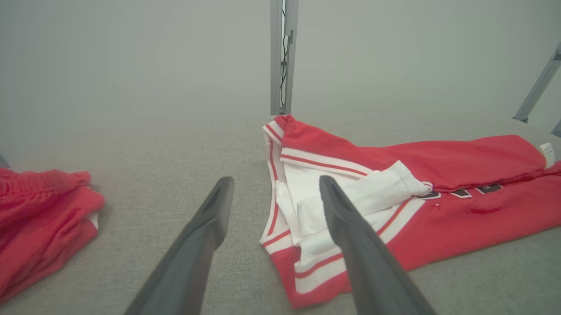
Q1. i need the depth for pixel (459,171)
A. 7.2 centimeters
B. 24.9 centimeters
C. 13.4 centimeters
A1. B

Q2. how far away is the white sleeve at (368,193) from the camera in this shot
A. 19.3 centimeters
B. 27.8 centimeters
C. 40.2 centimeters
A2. A

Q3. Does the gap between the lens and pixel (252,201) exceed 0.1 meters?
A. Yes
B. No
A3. A

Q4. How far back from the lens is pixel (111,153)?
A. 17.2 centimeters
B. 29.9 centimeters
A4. B

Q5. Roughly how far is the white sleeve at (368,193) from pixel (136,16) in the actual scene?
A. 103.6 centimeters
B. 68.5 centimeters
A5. B

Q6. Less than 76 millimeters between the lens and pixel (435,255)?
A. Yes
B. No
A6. B

